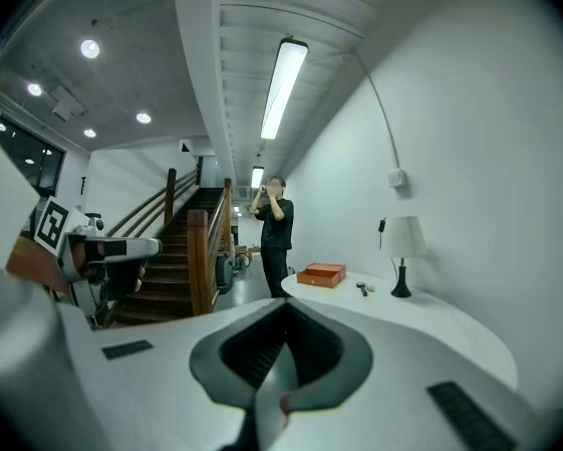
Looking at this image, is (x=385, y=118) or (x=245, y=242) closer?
(x=385, y=118)

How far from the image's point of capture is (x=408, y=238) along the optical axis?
49.9 cm

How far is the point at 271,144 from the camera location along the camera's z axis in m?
2.481

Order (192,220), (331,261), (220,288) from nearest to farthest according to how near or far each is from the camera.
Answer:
(192,220), (331,261), (220,288)

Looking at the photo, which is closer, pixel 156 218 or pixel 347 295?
pixel 347 295

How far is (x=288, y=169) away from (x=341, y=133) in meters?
1.914

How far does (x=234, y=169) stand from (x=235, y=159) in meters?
0.384

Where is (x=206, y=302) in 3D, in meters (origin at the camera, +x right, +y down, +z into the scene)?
(-0.715, 0.731, 1.273)

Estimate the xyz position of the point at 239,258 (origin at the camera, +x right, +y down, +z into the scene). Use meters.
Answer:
(-1.226, 0.964, 4.285)

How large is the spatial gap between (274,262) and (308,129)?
1.848 meters

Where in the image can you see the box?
(322, 276)

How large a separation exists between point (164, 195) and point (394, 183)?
4.081 metres

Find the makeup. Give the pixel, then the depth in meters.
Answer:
[362,287], 0.706 meters

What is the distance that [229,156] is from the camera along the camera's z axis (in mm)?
2446

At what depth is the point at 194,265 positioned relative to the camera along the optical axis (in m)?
1.269

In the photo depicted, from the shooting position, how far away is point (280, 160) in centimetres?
310.8

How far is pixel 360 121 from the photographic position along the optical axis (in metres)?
0.926

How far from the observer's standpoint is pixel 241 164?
10.631 ft

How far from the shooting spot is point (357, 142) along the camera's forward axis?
994 millimetres
